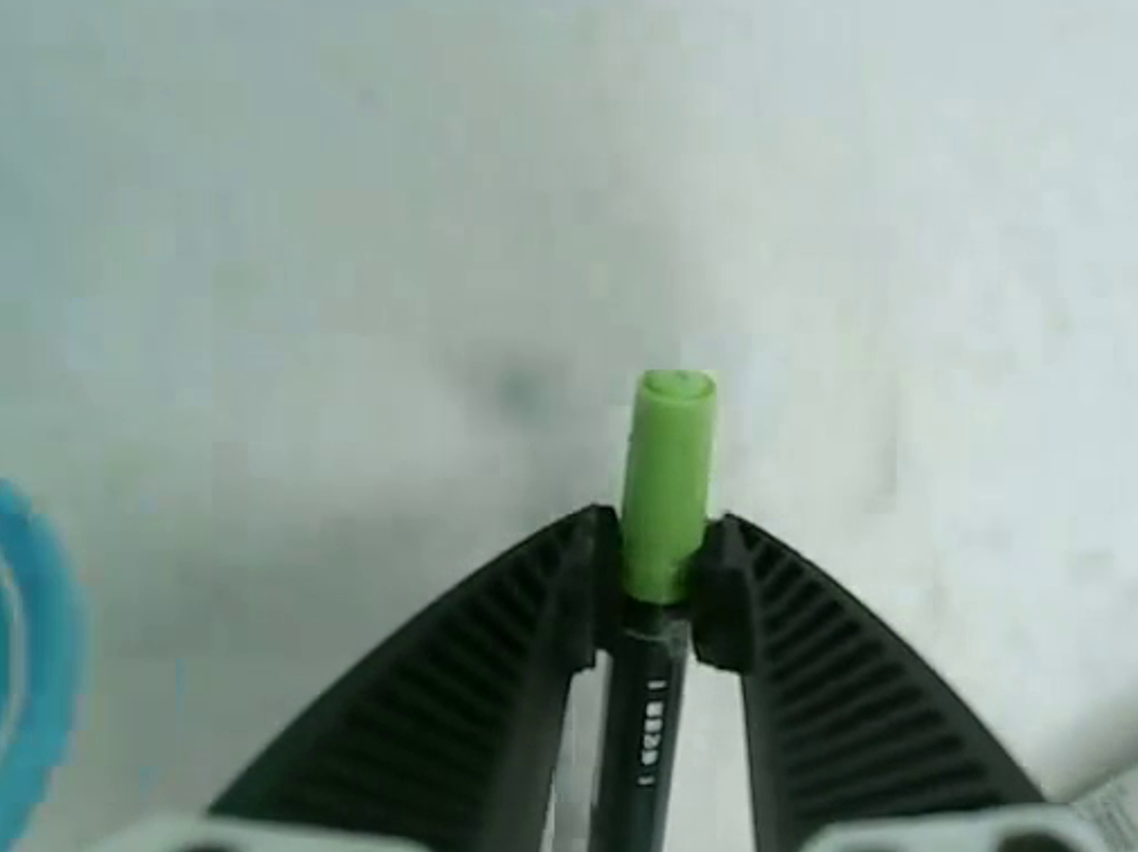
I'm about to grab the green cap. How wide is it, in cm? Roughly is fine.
1 centimeter
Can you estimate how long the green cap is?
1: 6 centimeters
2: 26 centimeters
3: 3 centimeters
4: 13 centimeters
3
